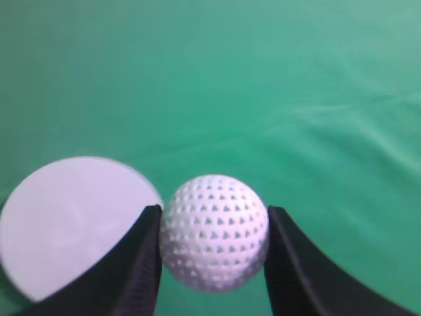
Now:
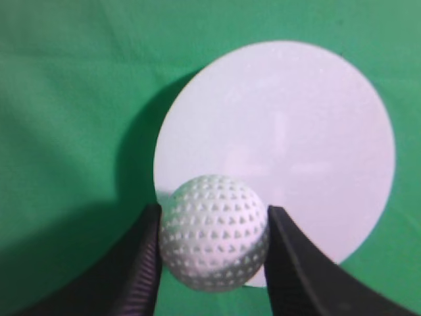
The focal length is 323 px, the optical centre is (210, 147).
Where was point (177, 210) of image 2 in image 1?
moved
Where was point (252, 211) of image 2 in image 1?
moved
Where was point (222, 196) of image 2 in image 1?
moved
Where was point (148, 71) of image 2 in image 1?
out of view
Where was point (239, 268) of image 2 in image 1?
moved
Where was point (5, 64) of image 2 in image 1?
out of view
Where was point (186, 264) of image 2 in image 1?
moved
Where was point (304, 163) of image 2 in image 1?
[77, 244]
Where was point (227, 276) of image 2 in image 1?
moved
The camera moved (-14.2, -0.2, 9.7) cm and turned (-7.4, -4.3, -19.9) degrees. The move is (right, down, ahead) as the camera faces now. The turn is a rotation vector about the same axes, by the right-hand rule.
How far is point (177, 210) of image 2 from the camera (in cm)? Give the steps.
Same point in image 1: it moved, so can't triangulate
Estimated depth ≈ 10.4 cm
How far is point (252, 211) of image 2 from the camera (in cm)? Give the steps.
Same point in image 1: it moved, so can't triangulate
Estimated depth ≈ 10.5 cm
